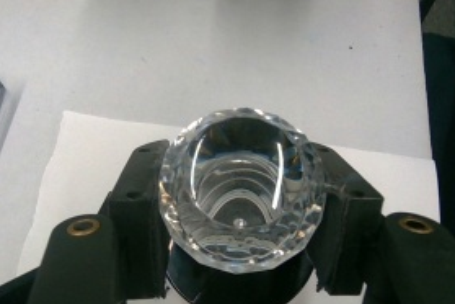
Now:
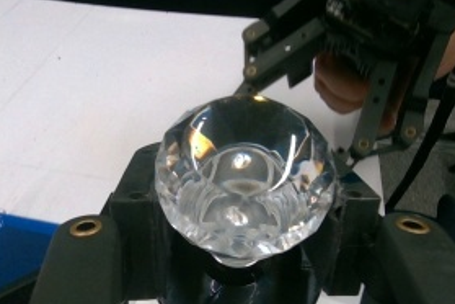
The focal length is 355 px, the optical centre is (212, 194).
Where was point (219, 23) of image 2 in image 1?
out of view
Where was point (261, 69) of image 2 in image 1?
moved
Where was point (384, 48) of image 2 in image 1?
out of view
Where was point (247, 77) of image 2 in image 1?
out of view
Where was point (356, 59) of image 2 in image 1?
out of view
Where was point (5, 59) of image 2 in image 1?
out of view
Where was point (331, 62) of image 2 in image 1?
out of view
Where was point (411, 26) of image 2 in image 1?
out of view
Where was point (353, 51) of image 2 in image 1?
out of view
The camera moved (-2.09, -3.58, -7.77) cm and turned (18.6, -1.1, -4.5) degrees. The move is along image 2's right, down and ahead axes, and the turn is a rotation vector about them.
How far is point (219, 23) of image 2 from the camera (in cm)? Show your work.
Match in image 1: out of view, so can't triangulate
Estimated depth ≈ 42.9 cm
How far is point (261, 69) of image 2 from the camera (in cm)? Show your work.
Match in image 1: it moved, so can't triangulate
Estimated depth ≈ 19.6 cm
